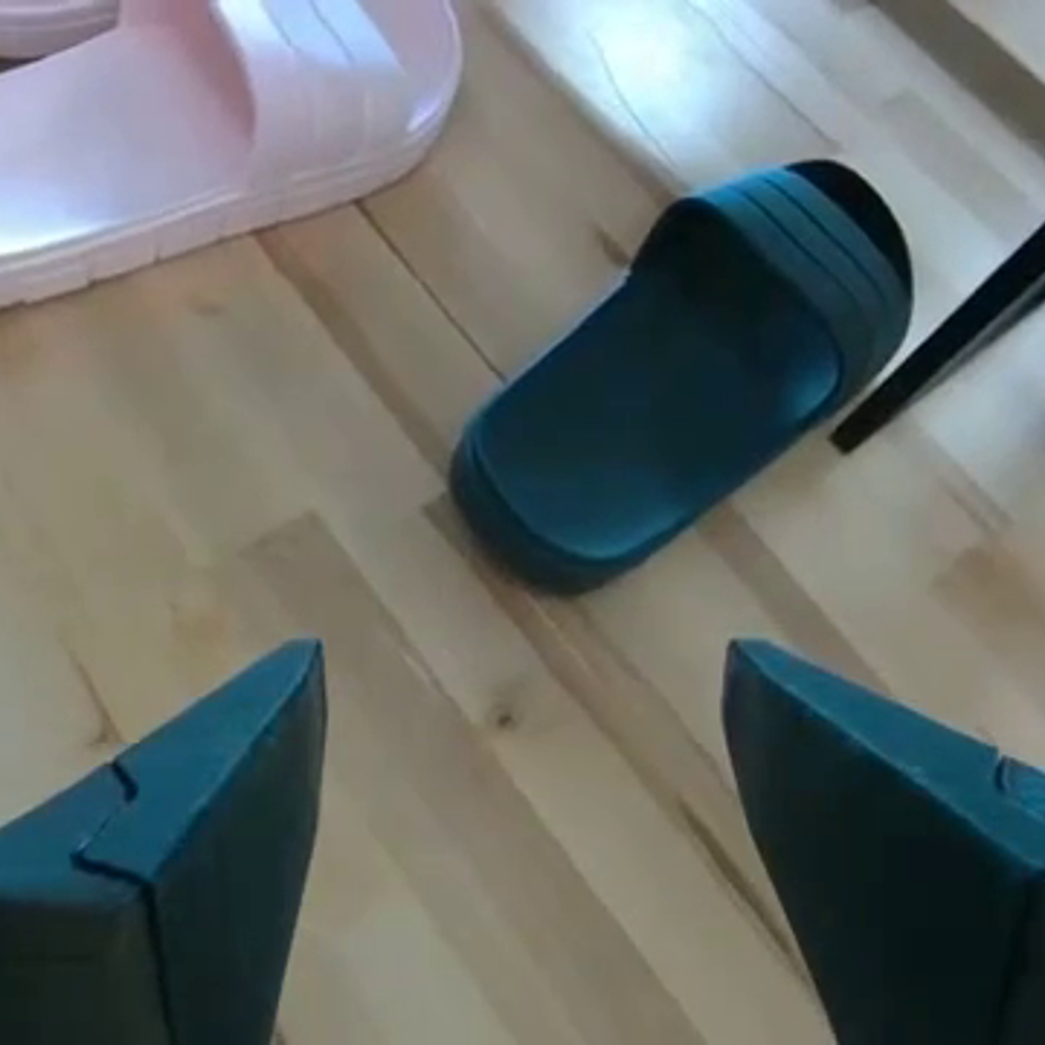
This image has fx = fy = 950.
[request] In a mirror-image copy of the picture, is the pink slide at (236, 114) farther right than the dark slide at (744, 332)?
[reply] yes
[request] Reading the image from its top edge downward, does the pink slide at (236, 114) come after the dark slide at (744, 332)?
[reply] no
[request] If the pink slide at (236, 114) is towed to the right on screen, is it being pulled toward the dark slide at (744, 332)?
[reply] yes
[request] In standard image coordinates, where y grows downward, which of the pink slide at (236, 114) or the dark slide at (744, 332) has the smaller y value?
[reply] the pink slide
